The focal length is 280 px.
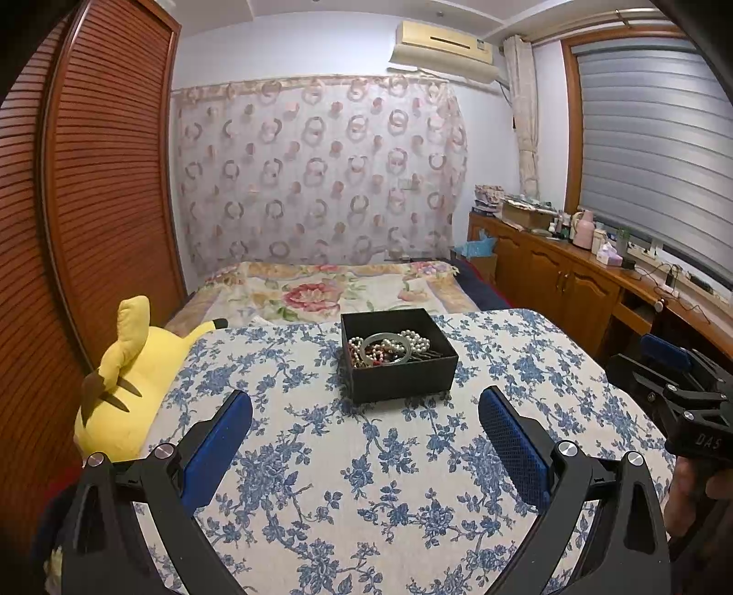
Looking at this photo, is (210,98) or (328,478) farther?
(210,98)

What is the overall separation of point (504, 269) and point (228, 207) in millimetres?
2113

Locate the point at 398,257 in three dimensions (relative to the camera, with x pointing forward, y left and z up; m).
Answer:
(2.319, -0.271, 0.453)

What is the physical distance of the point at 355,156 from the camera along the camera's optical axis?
1894 millimetres

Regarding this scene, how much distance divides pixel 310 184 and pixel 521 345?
193.0cm

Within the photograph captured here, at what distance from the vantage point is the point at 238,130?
161.5 cm

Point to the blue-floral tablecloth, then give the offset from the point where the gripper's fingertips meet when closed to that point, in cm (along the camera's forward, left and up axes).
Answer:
(367, 481), offset (10.6, -0.1, -12.8)

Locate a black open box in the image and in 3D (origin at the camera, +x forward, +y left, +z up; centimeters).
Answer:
(403, 378), at (31.9, -4.3, -7.7)

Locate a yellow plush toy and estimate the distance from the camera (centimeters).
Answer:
[133, 380], 43.5 centimeters

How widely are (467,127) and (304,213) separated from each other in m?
1.535

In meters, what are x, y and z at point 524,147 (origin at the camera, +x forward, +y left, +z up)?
(1.697, -1.257, 1.303)

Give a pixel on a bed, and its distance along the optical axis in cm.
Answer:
(330, 289), 130.1 cm

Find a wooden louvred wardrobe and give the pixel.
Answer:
[92, 183]

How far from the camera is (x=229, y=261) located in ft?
6.779

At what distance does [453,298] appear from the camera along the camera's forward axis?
4.064 feet

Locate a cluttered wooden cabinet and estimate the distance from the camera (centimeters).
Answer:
(573,266), 122.8 centimeters

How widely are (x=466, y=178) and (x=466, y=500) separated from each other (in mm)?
2427

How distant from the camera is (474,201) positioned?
7.236ft

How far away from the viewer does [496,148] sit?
1.981 m

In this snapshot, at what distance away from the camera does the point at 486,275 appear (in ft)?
6.369

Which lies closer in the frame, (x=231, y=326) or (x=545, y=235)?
(x=231, y=326)

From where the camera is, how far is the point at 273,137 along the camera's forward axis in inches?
67.31
